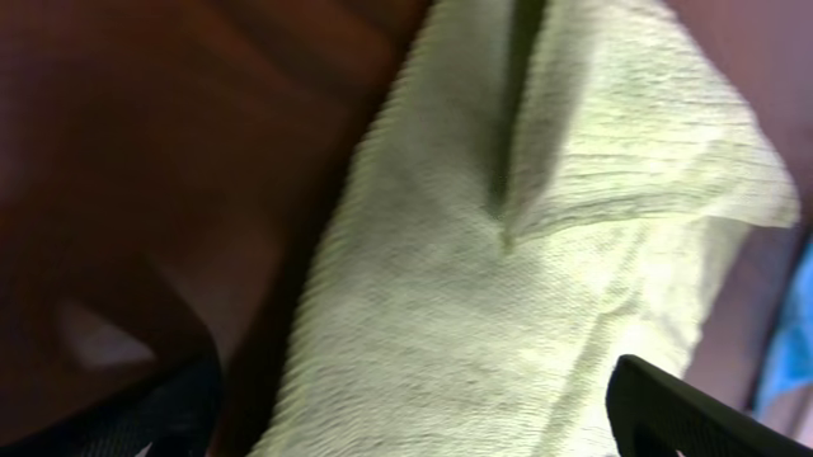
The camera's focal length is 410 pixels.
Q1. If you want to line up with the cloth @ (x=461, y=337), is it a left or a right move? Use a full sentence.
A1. From the hand's current position, the cloth @ (x=461, y=337) is to the right.

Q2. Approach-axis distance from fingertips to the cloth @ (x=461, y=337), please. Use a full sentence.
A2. The axial distance from the jaws to the cloth @ (x=461, y=337) is 4.4 centimetres.

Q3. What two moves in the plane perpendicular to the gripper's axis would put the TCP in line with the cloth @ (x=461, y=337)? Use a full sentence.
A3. To center the cloth @ (x=461, y=337) on the tool axis, the gripper moves 1.9 centimetres to the right and 2.6 centimetres down.

